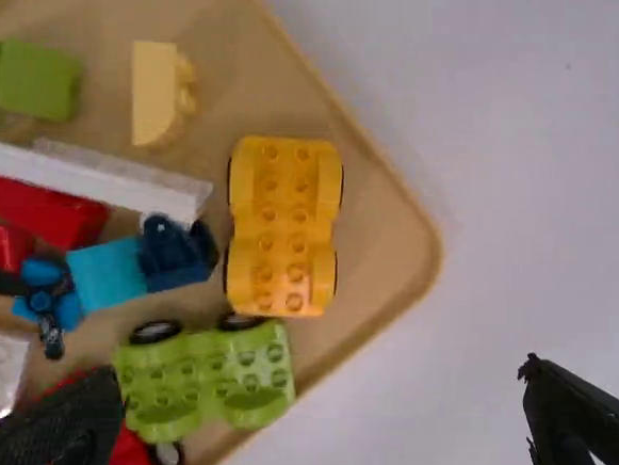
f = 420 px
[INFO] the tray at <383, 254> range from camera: 9.8 inches
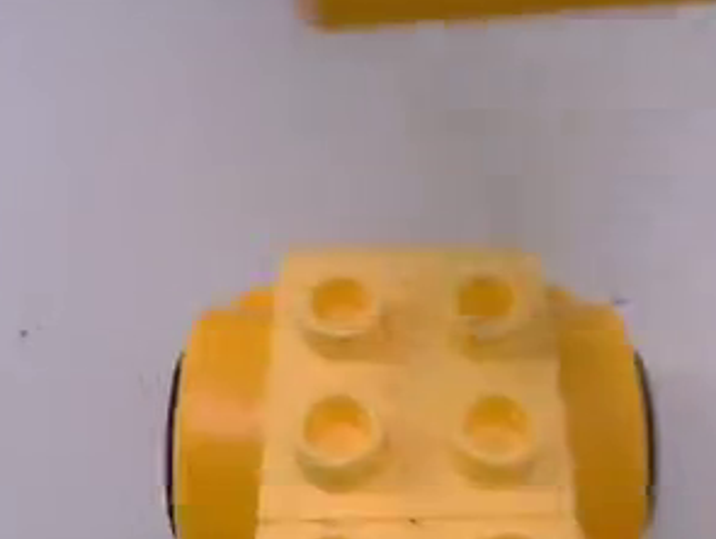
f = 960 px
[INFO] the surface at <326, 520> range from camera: 3.7 inches
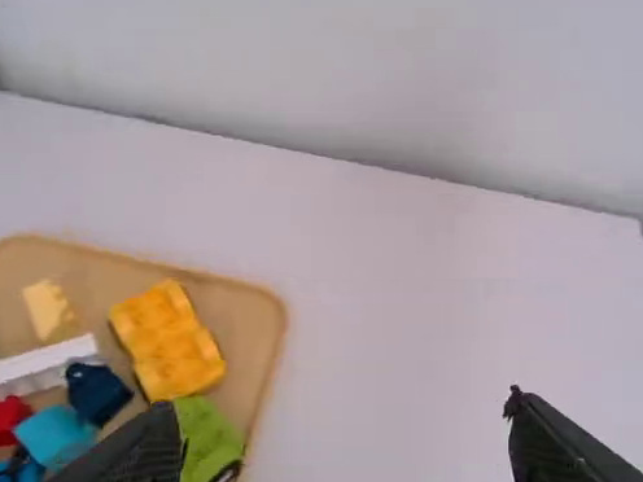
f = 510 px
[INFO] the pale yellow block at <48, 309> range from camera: 15.0 inches
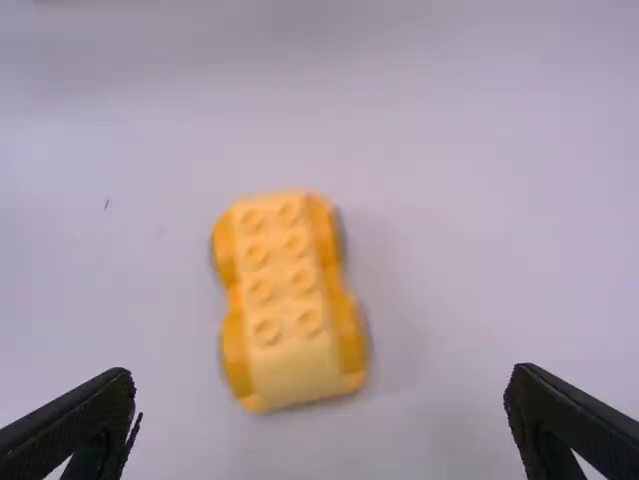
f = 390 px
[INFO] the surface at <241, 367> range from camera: 5.3 inches
